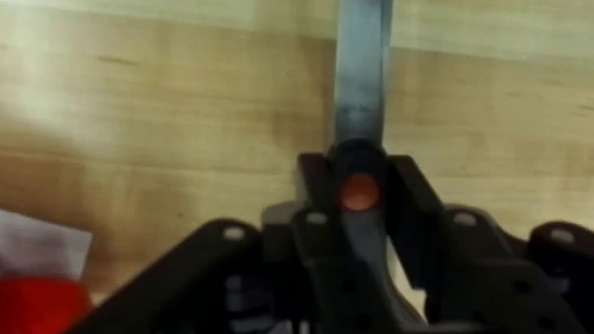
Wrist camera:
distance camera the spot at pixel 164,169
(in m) 0.196m
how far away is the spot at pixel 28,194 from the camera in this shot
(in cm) 19.8cm
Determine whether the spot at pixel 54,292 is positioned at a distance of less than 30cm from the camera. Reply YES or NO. YES
